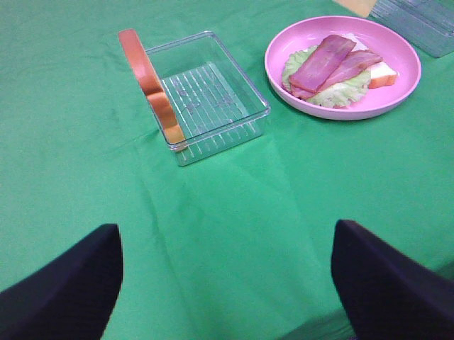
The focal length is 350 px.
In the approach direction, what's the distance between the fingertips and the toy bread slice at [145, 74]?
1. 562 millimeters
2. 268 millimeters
2
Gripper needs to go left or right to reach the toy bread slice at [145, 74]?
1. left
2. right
1
